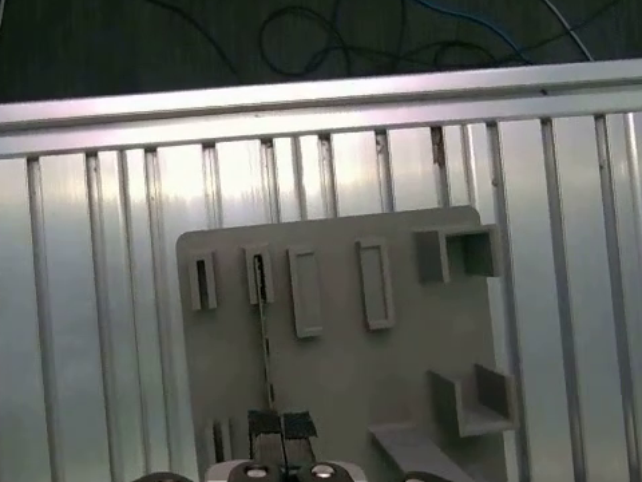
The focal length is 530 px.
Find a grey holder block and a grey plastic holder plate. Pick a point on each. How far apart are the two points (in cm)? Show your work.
Grey holder block: pixel (475, 403), depth: about 35.1 cm
Grey plastic holder plate: pixel (364, 331), depth: about 35.3 cm
Gap across the image: about 8.8 cm
Depth gap = 35.3 - 35.1 = 0.2 cm
Total distance = sqrt(gap across the image^2 + depth gap^2) = sqrt(8.8^2 + 0.2^2) = 8.8 cm
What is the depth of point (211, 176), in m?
0.368
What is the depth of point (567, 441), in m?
0.363
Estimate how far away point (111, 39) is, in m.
1.211
